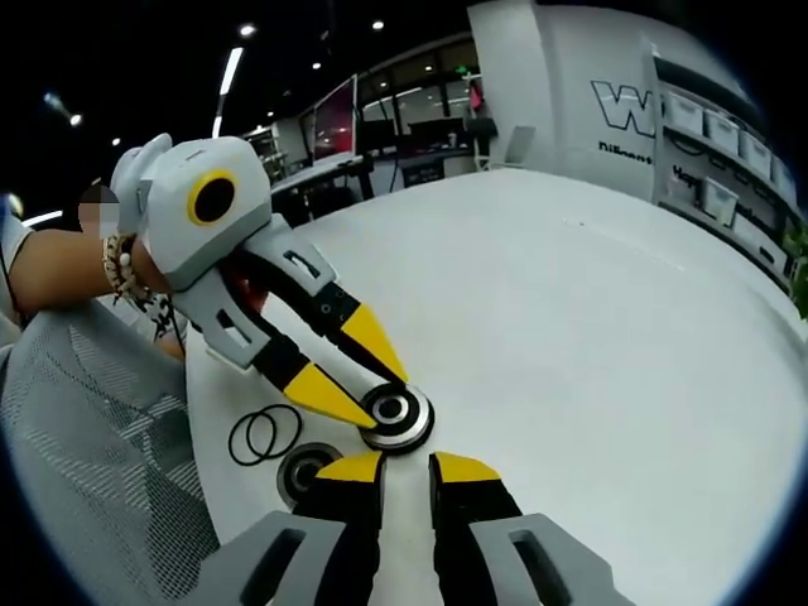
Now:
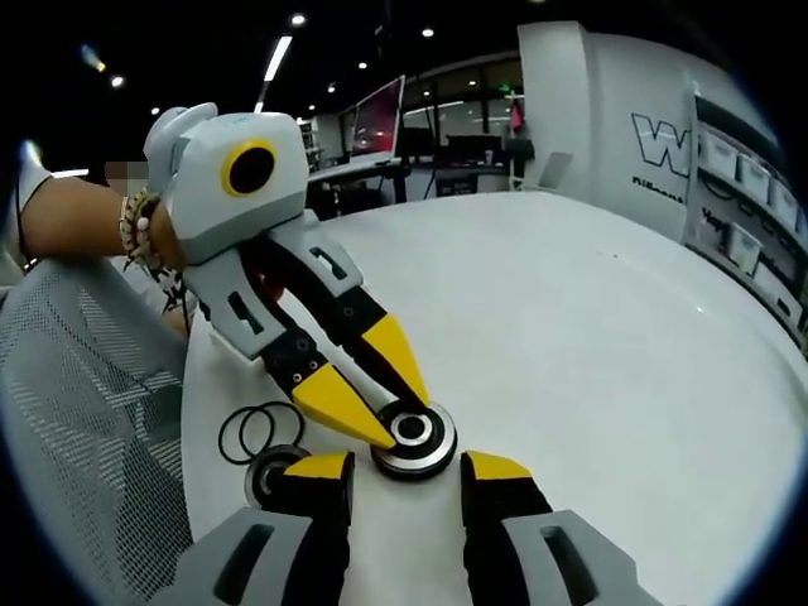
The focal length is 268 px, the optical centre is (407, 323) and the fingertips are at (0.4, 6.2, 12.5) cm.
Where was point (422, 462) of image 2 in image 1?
[402, 437]
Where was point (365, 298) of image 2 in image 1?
[339, 292]
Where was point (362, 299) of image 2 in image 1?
[337, 294]
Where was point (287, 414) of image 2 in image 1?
[285, 414]
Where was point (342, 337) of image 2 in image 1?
[325, 329]
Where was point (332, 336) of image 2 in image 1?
[316, 329]
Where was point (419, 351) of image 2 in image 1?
[393, 336]
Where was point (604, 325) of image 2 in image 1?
[572, 294]
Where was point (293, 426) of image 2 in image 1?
[292, 424]
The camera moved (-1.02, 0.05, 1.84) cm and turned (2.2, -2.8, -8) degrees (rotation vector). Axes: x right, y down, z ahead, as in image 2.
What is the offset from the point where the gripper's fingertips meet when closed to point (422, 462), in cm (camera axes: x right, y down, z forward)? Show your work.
Same point in image 1: (402, 437)
Lens distortion: too large to triangulate
Depth by eye: about 10.8 cm
Right of the camera: about 0.7 cm
Down from the camera: about 6.2 cm
Offset = (right, down, depth) - fingertips = (0.7, 6.2, 10.8) - (0.4, 6.2, 12.5) = (0.3, 0.0, -1.7) cm
Between the fingers? yes
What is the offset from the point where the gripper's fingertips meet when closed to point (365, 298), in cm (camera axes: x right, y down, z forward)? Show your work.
Same point in image 1: (339, 292)
Lens distortion: too large to triangulate
Depth by eye: about 13.3 cm
Right of the camera = (x - centre x) * depth / focal length = (365 - 407) * 13.3 / 268 = -2.1 cm
Down from the camera = (y - centre y) * depth / focal length = (298 - 323) * 13.3 / 268 = -1.2 cm
Offset = (right, down, depth) - fingertips = (-2.1, -1.2, 13.3) - (0.4, 6.2, 12.5) = (-2.5, -7.4, 0.8) cm
Between the fingers? no
